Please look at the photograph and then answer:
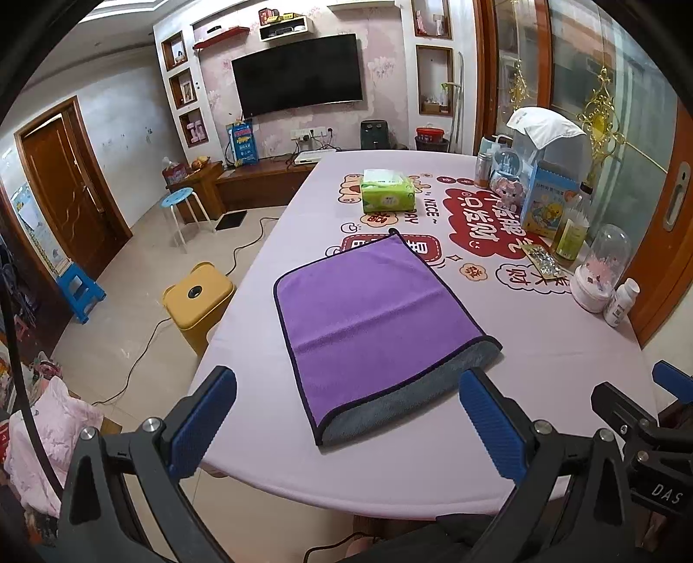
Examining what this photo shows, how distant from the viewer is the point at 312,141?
214.6 centimetres

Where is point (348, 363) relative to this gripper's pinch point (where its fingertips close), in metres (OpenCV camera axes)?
(0.006, 0.066, 0.248)

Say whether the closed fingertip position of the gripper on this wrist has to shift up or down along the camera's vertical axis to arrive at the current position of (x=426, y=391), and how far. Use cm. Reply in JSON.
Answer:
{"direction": "down", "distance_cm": 9.4}

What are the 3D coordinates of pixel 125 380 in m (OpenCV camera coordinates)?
(-1.384, 0.548, 1.186)

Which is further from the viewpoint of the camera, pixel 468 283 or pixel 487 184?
pixel 487 184

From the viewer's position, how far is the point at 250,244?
1.94 meters

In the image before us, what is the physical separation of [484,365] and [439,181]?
2.098 feet

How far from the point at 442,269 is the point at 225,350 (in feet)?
1.41

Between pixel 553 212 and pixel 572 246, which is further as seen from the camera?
pixel 553 212

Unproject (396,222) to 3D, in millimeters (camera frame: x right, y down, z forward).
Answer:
(124, -173, 620)

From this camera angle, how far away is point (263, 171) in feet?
6.76

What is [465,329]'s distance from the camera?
393 millimetres

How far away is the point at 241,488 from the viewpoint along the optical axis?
0.81 meters

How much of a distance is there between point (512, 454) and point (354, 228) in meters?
0.59

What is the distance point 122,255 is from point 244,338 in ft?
9.88

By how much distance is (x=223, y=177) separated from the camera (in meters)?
2.15

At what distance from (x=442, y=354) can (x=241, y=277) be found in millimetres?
1580

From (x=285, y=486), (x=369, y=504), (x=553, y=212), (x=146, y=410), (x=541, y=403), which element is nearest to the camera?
(x=369, y=504)

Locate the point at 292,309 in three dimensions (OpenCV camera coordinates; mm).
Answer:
(-92, 27, 459)

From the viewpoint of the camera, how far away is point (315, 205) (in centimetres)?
71.8

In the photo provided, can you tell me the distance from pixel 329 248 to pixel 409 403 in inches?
14.60

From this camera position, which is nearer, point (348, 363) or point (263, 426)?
point (263, 426)

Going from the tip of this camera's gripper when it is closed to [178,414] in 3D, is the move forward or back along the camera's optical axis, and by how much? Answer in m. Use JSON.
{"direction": "back", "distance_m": 0.060}

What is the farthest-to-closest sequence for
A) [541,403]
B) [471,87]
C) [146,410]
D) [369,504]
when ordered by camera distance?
[471,87] > [146,410] > [541,403] > [369,504]

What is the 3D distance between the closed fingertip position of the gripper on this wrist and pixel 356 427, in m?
0.21

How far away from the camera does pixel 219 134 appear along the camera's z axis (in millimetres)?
2103

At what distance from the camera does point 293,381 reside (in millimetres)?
370
